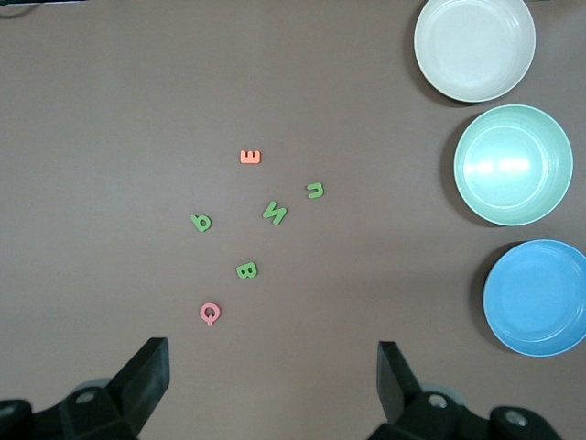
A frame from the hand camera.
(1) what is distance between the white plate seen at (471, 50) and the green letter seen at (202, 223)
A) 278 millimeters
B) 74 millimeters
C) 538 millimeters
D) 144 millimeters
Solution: C
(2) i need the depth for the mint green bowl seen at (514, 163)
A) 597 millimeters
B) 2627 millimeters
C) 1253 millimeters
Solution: A
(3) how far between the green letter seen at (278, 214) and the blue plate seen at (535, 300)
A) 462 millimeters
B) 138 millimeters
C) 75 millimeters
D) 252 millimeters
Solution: A
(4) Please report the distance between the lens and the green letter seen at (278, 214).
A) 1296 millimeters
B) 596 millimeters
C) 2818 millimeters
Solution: B
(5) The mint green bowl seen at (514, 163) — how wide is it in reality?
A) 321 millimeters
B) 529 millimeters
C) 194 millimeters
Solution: C
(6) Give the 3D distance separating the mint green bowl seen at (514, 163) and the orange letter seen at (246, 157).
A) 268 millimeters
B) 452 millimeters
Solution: B
